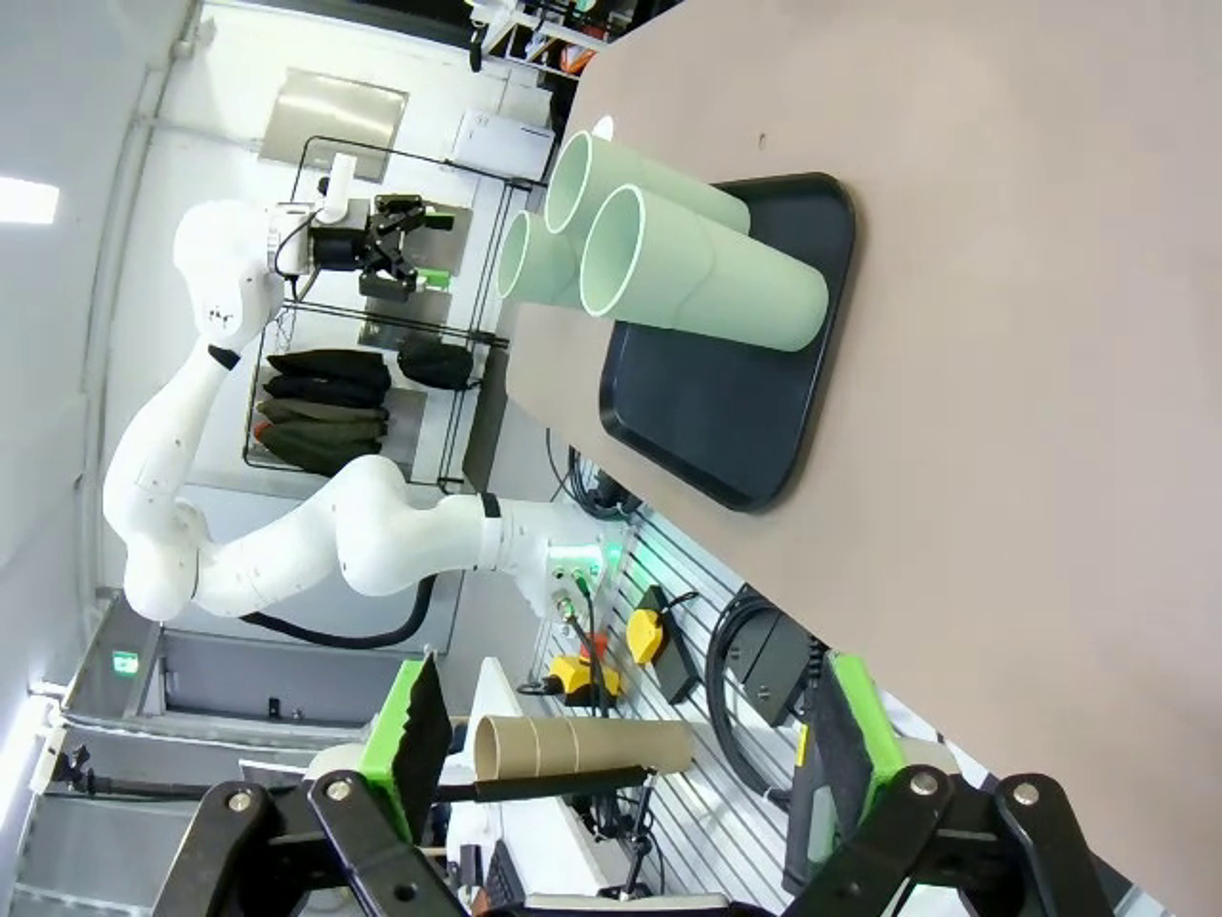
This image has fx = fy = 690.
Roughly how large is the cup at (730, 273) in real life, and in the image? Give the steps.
Actual span ≈ 17.3 cm
Endpoints: (586, 245), (828, 293)
Span in the image = √((828 − 586)² + (293 − 245)²) = 247 px
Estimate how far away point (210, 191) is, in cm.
350.5
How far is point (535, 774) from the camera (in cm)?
67.7
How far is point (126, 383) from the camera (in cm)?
366.3
